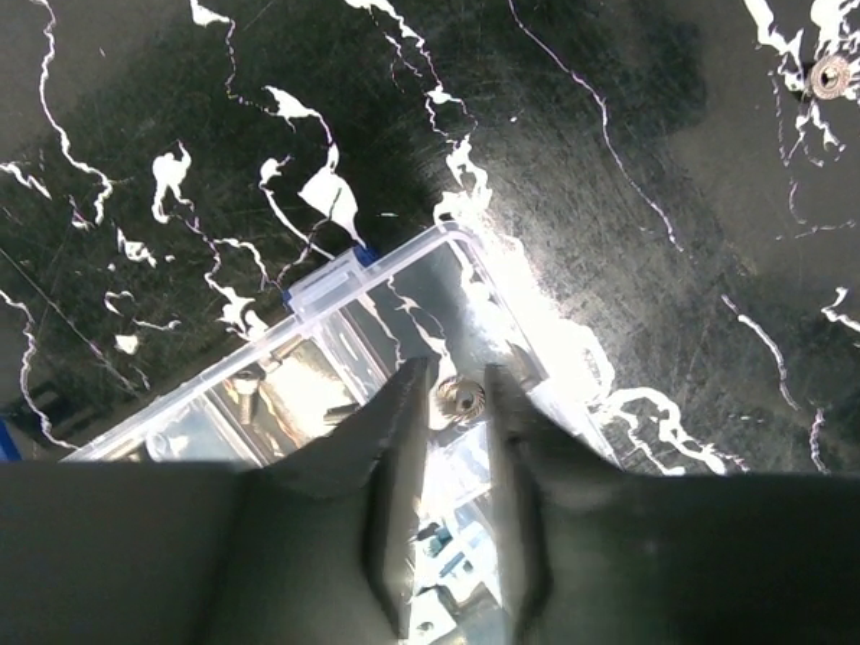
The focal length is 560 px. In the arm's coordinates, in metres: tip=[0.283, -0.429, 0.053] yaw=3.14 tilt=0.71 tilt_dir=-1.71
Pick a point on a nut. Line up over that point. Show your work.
Nut: pixel (459, 401)
Spot straight below the gripper: (444, 343)
Gap right in the picture: about 0.006 m
Gap up in the picture: about -0.020 m
Picture right, in the arm's axes = (cos(yaw), sin(yaw)) = (cos(3.14), sin(3.14)) = (-1.000, 0.002)
Picture up, in the arm's axes = (-sin(yaw), cos(yaw)) = (-0.002, -1.000)
Move = gap right * picture right + gap up * picture up = 0.006 * (-1.000, 0.002) + (-0.020) * (-0.002, -1.000) = (-0.006, 0.020) m
Goal = tip + move = (0.283, -0.429) + (-0.006, 0.020) = (0.277, -0.409) m
Distance to move = sqrt((-0.006)^2 + 0.020^2) = 0.021 m
Lined up before the move (within 0.02 m)? 0.021 >= 0.02, so no
